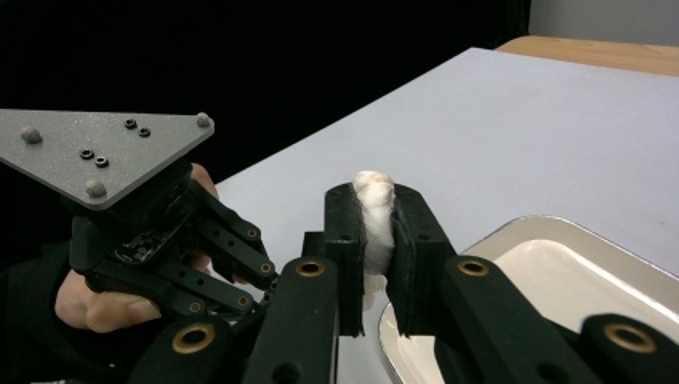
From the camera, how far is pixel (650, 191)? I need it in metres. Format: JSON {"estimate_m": 0.245}
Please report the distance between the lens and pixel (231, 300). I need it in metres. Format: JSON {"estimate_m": 0.175}
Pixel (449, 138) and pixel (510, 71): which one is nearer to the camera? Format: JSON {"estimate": "pixel (449, 138)"}
